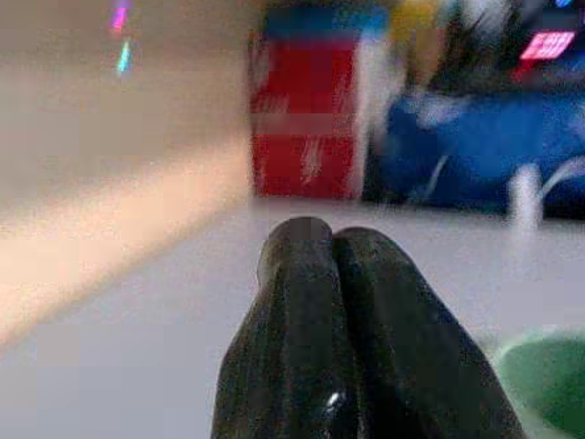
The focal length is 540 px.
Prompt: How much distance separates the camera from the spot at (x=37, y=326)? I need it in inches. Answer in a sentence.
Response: In camera coordinates, the spot at (x=37, y=326) has a depth of 16.1 inches.

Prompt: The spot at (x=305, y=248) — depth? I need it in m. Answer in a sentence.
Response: The range from the camera to the spot at (x=305, y=248) is 0.078 meters.

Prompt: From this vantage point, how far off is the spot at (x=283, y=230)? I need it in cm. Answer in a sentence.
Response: The spot at (x=283, y=230) appears at a camera distance of 8.4 centimeters.

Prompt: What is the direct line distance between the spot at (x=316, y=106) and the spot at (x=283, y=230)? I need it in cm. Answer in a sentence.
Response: The distance of the spot at (x=316, y=106) from the spot at (x=283, y=230) is about 63.0 centimeters.

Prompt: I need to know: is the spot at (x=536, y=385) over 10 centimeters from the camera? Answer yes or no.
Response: yes

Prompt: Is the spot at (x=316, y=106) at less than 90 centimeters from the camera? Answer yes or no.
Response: yes

